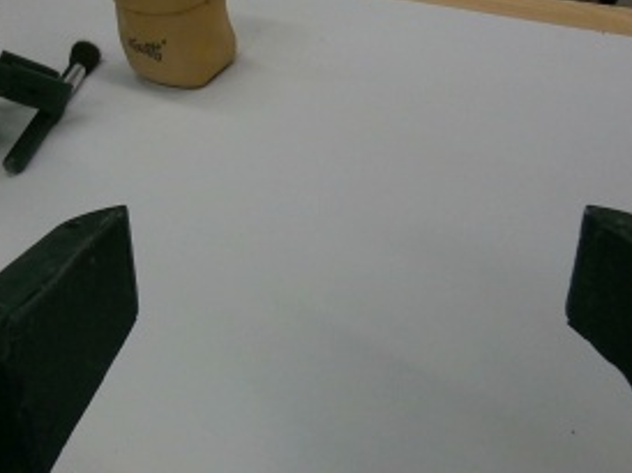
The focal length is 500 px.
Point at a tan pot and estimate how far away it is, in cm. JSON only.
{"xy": [171, 14], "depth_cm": 32.8}
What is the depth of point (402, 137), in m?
0.30
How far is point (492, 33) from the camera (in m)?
0.38
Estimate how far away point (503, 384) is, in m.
0.19
